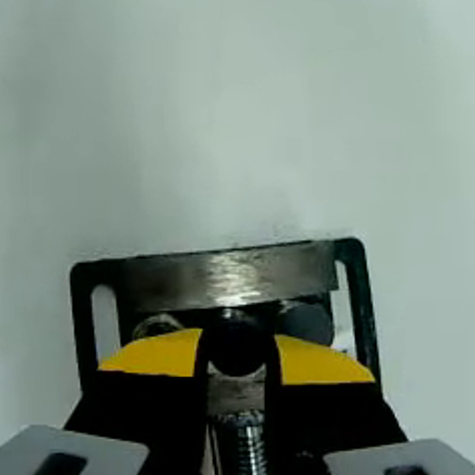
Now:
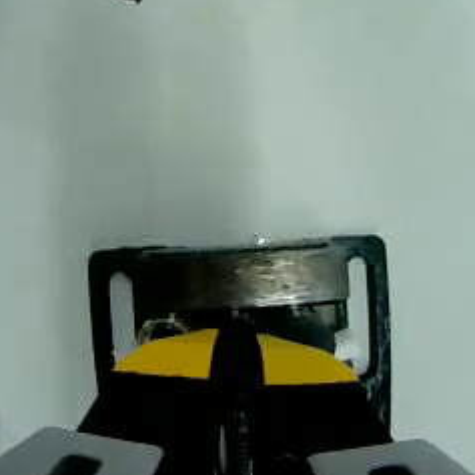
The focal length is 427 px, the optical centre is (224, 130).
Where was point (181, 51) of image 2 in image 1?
[160, 64]
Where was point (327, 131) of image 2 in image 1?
[303, 140]
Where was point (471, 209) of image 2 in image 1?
[443, 211]
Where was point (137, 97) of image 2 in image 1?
[117, 107]
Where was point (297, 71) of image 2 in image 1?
[272, 83]
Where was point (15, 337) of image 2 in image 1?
out of view
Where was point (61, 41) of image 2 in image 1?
[41, 52]
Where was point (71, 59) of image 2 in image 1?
[51, 70]
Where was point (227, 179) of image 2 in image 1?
[208, 186]
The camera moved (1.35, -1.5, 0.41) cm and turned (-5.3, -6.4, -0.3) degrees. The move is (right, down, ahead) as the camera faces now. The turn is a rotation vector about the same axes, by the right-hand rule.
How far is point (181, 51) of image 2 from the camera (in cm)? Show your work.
Match in image 1: (160, 64)
Lens distortion: small
Corrected for the turn = (160, 64) rotated by (5.3, 6.4, 0.3) degrees = (208, 24)
Parallax in x = 208 - 181 = 27 px
Pixels from centre = 208 - 224 = -16 px
Depth = (focal length * move right - pixels from centre * move ahead) / parallax = (427 * 1.35 - (-16) * 0.41) / 27 = (576.45 - (-6.56)) / 27 = 583.01 / 27 = 21.6 cm
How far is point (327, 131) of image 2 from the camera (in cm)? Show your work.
Match in image 1: (303, 140)
Lens distortion: small
Corrected for the turn = (303, 140) rotated by (5.3, 6.4, 0.3) degrees = (354, 101)
Parallax in y = 101 - 131 = -30 px
Pixels from centre = 101 - 130 = -29 px
Depth = (focal length * move down - pixels from centre * move ahead) / parallax = (427 * (-1.5) - (-29) * 0.41) / (-30) = (-640.5 - (-11.89)) / (-30) = -628.61 / (-30) = 21.0 cm
